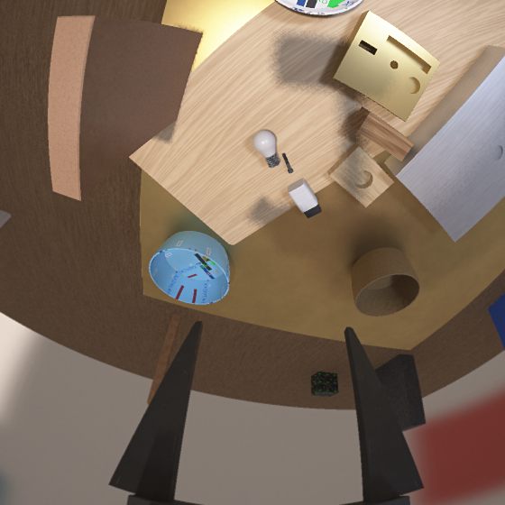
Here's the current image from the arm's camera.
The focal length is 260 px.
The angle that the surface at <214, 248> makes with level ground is 78 degrees.
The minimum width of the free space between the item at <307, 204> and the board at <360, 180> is 1.1 inches.
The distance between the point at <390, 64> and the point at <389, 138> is 3.1 inches.
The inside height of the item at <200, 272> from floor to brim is 1.7 inches.
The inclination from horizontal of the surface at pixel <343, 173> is 0 degrees.
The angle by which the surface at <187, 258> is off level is 0 degrees.
